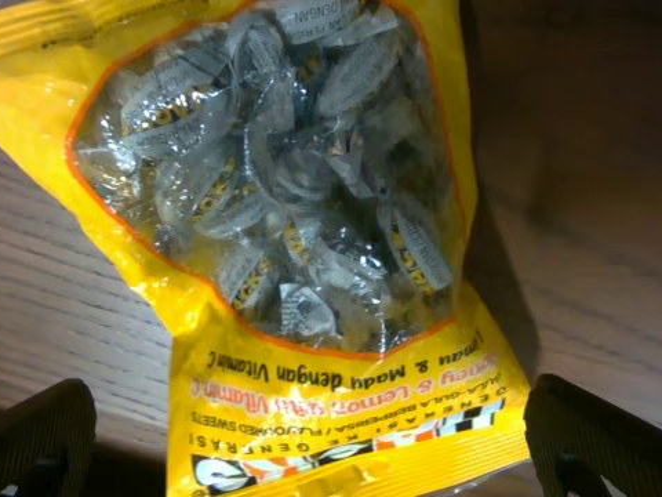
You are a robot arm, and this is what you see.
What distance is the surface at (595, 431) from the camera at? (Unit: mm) Depth: 76 millimeters.
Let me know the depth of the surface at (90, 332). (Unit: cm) The surface at (90, 332) sits about 14.7 centimeters away.
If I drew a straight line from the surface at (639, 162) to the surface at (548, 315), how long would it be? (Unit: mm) approx 51 millimeters
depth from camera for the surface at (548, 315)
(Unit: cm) The camera is 14.4 centimeters from the surface at (548, 315).
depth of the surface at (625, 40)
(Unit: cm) I'd estimate 11.2 centimeters.
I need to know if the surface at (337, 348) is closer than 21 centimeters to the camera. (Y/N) Y
